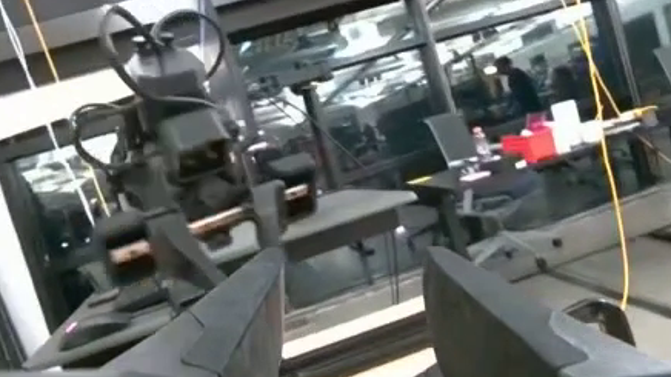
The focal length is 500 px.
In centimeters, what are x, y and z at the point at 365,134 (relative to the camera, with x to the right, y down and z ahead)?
(22.2, -40.6, 377.6)

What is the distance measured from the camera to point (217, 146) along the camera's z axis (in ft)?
1.316

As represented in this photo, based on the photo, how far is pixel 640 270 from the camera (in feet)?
9.847

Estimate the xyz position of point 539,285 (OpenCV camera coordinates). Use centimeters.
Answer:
(126.2, 60.1, 315.5)

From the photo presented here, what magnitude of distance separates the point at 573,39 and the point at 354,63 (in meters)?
1.798

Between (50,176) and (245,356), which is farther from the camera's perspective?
(50,176)

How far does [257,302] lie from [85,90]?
3804mm

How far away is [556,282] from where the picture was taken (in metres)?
3.134

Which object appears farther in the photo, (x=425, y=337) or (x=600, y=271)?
(x=600, y=271)

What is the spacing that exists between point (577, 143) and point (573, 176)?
4.743ft

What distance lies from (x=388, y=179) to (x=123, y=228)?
136.72 inches

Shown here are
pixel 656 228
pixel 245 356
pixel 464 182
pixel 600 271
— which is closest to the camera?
pixel 245 356

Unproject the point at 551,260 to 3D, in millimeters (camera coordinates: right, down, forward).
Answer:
(1481, 496, 3493)

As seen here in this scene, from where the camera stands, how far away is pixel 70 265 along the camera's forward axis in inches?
133.57

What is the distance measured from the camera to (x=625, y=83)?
4.093 metres

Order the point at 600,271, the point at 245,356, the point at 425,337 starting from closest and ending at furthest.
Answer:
1. the point at 245,356
2. the point at 425,337
3. the point at 600,271

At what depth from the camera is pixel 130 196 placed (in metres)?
0.393

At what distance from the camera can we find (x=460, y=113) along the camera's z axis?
390.0 cm

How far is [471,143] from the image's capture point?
355.5 centimetres

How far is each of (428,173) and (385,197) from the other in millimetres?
2825

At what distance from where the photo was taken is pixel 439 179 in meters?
2.853

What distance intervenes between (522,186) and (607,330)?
3.355m
